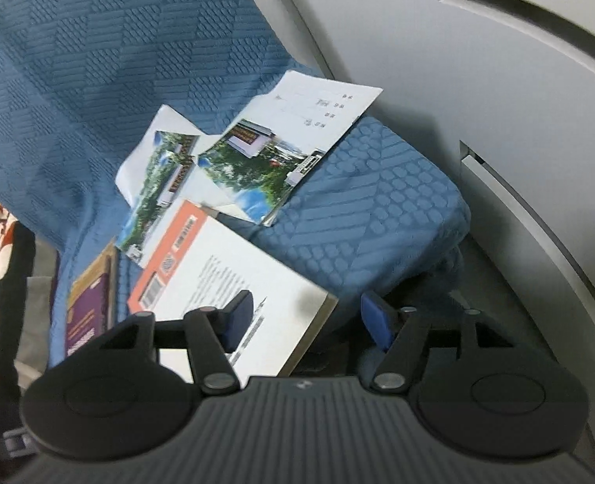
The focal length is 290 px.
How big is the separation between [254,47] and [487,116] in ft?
1.078

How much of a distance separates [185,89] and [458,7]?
384 millimetres

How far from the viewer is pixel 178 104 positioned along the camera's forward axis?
0.393 m

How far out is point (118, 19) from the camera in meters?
0.258

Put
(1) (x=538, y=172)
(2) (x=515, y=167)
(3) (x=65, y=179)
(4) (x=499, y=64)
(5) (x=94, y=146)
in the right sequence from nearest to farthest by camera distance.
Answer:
(4) (x=499, y=64)
(1) (x=538, y=172)
(2) (x=515, y=167)
(5) (x=94, y=146)
(3) (x=65, y=179)

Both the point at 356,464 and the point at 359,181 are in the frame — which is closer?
the point at 356,464

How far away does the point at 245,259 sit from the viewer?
0.726 ft

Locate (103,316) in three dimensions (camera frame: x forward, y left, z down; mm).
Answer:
(306, 250, 99)

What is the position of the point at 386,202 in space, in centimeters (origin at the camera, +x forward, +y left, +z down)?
(21.0, -6.7, -2.9)

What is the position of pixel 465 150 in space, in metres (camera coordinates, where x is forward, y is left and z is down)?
(0.319, -0.218, -0.117)

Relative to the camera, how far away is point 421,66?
262mm

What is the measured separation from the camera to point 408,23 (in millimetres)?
219

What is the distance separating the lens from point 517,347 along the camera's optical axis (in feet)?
0.187

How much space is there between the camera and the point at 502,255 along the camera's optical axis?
1.220 feet

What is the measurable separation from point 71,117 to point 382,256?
1.581 ft

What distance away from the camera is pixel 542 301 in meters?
0.308

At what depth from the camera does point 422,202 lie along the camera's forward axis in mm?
196

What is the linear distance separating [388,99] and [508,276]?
0.352 meters

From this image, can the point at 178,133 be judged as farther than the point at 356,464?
Yes

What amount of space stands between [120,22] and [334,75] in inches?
16.35

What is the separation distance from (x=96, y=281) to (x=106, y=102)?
10.64 inches

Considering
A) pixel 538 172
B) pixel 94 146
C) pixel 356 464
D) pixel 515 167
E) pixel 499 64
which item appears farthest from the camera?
pixel 94 146
